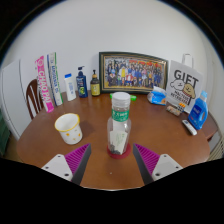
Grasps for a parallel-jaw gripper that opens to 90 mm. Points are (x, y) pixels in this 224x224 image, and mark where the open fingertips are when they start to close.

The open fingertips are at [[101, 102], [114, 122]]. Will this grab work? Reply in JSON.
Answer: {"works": false, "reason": "slips"}

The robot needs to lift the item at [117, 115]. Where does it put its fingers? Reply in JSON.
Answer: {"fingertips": [[106, 109], [134, 111]]}

